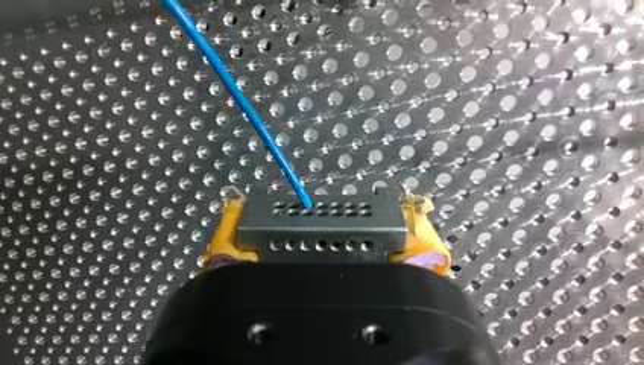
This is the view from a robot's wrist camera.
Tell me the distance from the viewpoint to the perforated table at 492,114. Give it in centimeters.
26.8
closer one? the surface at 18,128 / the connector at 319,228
connector at 319,228
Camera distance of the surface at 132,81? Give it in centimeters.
33.1
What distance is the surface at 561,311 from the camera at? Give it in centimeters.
28.1
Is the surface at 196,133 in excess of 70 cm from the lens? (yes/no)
no
